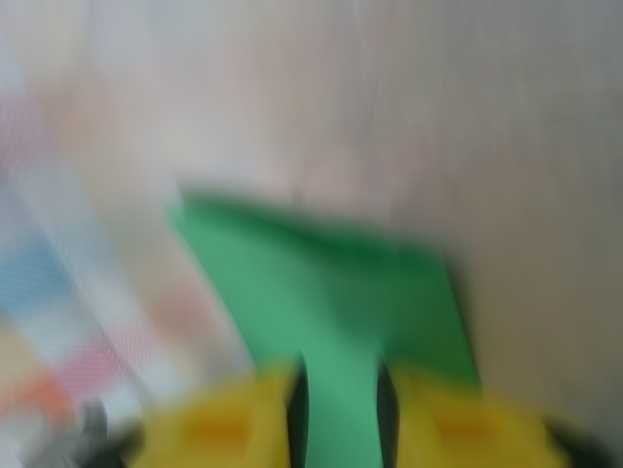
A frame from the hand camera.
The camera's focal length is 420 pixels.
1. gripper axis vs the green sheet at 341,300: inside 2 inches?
Yes
